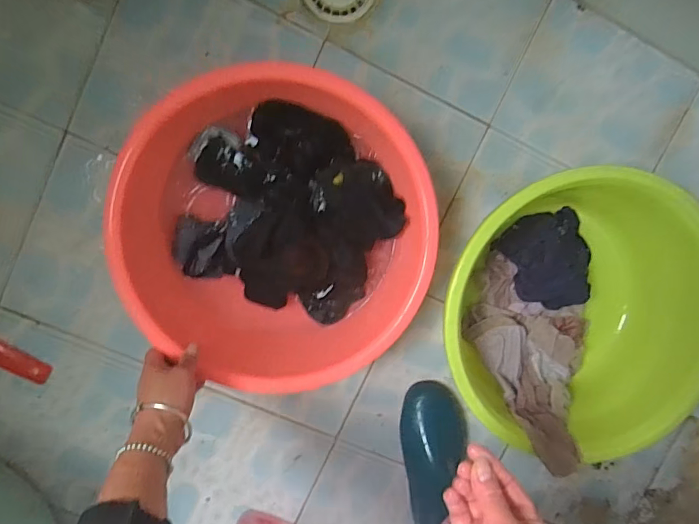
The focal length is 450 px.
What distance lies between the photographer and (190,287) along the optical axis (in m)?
0.564

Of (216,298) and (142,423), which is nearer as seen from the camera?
(142,423)

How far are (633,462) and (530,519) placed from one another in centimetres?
50.3

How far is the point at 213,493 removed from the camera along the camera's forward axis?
25.53 inches

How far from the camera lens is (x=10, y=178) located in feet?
1.839

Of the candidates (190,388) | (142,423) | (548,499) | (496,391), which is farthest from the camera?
(548,499)

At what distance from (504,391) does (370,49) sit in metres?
0.484

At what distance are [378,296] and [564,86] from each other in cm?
38.7

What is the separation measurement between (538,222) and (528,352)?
17.9 cm

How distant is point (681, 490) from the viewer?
73.6cm

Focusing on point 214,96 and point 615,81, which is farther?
point 615,81

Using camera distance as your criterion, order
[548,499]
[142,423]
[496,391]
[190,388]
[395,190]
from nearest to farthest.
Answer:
[142,423]
[190,388]
[395,190]
[496,391]
[548,499]

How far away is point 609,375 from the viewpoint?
629 mm

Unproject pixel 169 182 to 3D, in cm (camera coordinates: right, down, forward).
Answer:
(-21.4, -9.5, 52.9)

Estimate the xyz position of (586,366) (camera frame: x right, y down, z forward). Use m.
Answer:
(0.339, 0.149, 0.655)

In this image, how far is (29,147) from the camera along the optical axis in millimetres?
557

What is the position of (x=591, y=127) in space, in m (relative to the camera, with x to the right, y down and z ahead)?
(0.342, -0.190, 0.649)

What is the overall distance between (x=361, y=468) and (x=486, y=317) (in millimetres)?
291

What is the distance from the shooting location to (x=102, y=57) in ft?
1.817

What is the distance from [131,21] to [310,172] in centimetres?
29.5

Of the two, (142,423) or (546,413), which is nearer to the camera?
(142,423)

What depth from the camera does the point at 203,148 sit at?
0.531 m

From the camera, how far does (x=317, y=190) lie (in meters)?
0.555
